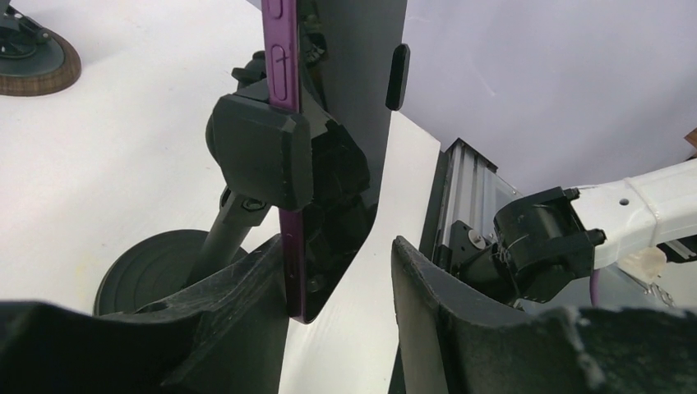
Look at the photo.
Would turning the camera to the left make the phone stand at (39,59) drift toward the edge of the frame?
No
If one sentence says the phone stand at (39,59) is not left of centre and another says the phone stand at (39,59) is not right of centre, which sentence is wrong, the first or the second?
The first
